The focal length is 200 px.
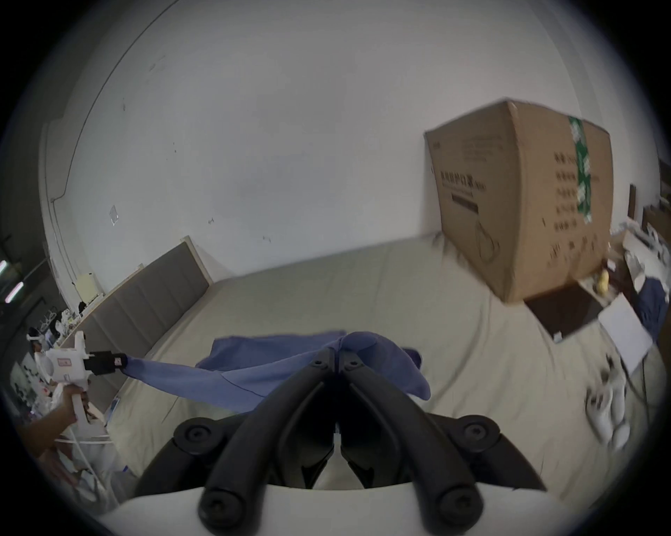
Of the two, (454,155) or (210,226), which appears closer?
(454,155)

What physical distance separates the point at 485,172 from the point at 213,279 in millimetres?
1587

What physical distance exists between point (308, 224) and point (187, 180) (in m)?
0.845

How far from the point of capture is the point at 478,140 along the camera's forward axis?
351 mm

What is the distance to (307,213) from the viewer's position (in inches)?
38.65

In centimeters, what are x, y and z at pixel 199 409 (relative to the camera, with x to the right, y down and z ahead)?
(-36.7, 38.3, 36.2)

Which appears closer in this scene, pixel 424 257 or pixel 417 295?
pixel 417 295

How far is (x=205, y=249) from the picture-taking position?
1164mm

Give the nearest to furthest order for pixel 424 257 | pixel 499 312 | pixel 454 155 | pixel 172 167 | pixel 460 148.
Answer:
pixel 499 312 → pixel 460 148 → pixel 454 155 → pixel 424 257 → pixel 172 167

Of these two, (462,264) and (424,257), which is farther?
(424,257)

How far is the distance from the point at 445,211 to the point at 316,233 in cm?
64.9

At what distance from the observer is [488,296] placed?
1.472 feet

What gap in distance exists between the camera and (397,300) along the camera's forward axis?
1.862 ft

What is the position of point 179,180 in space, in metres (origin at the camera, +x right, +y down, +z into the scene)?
(-1.004, -0.563, 0.942)

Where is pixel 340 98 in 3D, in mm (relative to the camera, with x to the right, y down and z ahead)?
(21, -768, 689)

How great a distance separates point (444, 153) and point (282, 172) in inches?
29.04

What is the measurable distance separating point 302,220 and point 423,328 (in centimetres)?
78.6

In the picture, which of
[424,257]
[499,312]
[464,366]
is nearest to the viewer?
[464,366]

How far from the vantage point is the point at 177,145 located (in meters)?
0.826

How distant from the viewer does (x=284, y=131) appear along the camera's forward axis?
2.592ft

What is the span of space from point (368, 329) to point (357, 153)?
75.4 centimetres

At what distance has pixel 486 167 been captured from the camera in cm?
36.7

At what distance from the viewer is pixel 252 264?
1.172m
